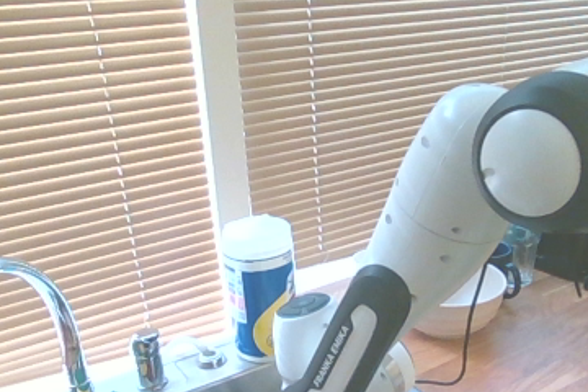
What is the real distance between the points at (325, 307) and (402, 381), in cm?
12.2
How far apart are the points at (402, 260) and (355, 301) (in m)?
0.06
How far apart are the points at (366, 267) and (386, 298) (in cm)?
3.7
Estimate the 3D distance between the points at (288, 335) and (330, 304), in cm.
6.3
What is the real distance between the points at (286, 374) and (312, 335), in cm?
6.7
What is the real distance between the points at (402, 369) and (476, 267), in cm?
19.1
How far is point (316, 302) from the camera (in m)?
0.77
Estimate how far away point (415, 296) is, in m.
0.57
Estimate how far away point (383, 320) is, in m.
0.58
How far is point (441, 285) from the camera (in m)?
0.58
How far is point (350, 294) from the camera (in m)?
0.60
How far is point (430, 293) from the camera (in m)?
0.58
